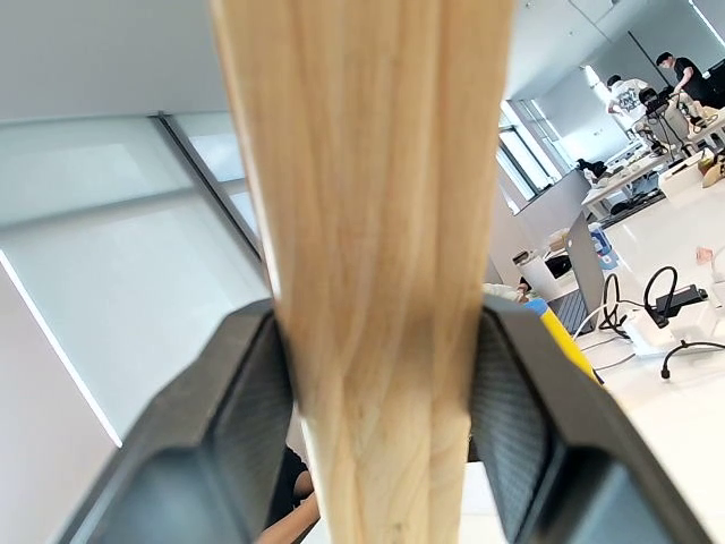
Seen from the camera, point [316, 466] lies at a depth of 90 millimeters.
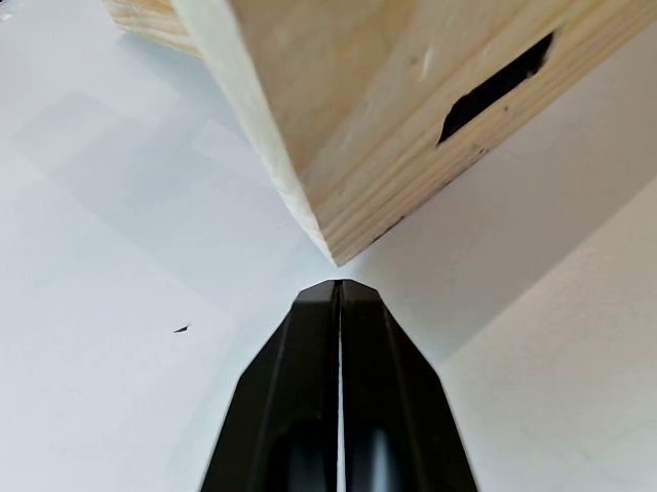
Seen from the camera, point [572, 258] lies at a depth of 103 millimeters.
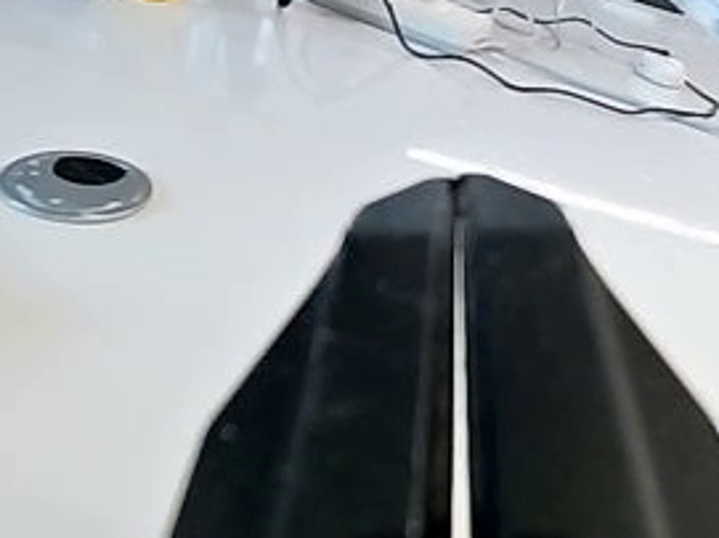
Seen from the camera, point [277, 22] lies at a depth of 656 millimeters.
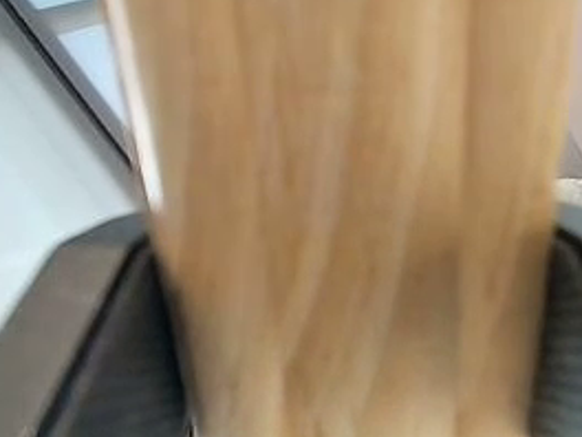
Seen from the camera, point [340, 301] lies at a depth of 74 millimeters.
